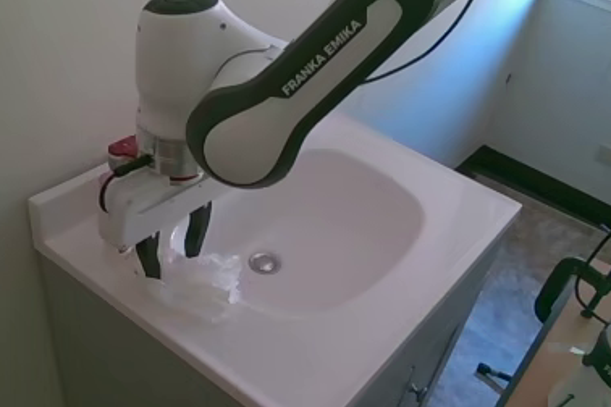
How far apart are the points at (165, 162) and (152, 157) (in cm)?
1.5
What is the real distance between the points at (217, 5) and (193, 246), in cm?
33.1
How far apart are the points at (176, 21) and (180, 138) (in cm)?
12.1
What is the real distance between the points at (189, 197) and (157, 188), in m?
0.064
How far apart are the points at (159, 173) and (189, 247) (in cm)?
17.4
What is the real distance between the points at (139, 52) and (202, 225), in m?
0.259
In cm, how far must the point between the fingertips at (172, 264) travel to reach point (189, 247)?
3.3
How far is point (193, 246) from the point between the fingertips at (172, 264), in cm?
3.6
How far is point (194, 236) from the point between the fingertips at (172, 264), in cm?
4.7
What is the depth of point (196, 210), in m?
0.798
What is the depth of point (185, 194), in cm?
74.1
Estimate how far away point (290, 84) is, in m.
0.524
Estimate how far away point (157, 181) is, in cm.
68.8
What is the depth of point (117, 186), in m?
0.662
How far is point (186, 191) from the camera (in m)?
0.740
